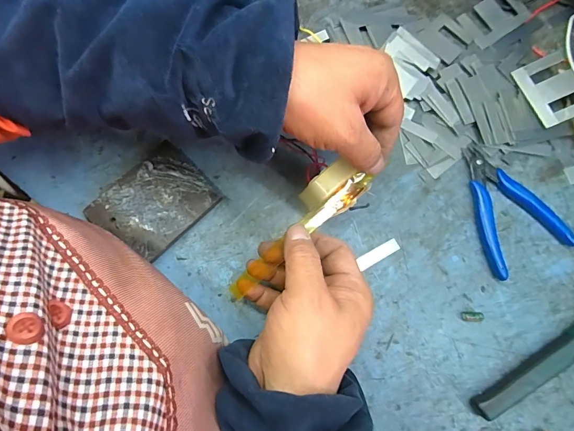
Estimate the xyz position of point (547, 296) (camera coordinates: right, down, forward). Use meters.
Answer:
(0.234, 0.074, 0.349)

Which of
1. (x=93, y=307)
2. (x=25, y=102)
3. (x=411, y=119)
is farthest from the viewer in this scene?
(x=411, y=119)

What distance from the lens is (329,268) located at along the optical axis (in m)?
0.281

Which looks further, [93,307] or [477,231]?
[477,231]

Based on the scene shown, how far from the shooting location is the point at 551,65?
37.4 centimetres

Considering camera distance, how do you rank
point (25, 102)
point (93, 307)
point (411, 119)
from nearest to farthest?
point (93, 307) → point (25, 102) → point (411, 119)

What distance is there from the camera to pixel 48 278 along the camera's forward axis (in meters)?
0.197

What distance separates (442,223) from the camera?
1.177 ft

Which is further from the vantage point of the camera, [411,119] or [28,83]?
[411,119]

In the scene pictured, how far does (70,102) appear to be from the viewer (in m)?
0.226

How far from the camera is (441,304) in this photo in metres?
0.343

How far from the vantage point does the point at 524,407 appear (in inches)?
13.00

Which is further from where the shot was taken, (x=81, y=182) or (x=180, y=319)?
(x=81, y=182)

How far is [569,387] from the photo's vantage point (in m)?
0.336

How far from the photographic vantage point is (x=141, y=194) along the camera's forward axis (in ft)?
1.082

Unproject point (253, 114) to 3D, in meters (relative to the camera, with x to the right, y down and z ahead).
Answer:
(-0.020, -0.059, 0.211)

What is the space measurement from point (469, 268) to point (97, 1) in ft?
1.190

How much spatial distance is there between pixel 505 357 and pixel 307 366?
215mm

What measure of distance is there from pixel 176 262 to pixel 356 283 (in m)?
0.169

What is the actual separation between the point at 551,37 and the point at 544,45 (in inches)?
0.48

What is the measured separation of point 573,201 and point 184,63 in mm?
381

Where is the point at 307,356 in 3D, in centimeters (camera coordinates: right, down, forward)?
(1.2, 8.7, 22.5)

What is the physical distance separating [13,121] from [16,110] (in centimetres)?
2.2
